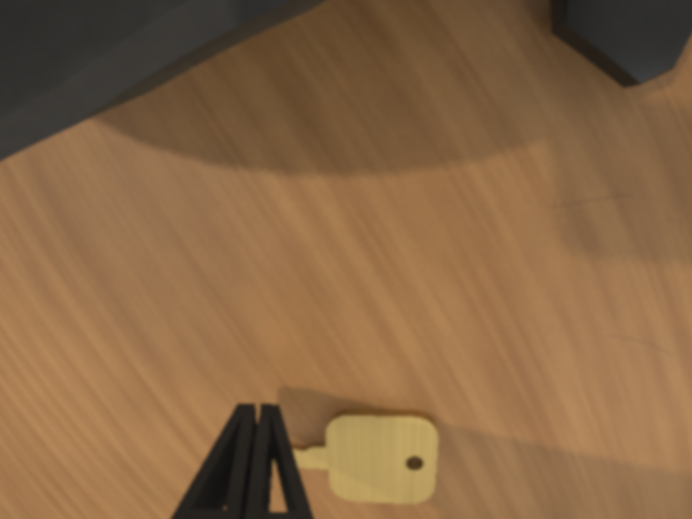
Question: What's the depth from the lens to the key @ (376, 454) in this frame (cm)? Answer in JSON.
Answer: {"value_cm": 9.5}

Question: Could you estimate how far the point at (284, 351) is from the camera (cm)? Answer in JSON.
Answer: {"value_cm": 9.6}

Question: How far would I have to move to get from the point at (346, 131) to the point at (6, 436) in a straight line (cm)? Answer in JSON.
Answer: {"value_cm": 13.7}

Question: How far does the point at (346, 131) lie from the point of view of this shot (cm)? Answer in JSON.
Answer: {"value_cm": 8.4}

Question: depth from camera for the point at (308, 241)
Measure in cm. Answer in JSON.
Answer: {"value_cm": 8.9}

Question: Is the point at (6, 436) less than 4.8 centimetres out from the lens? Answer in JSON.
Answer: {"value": false}

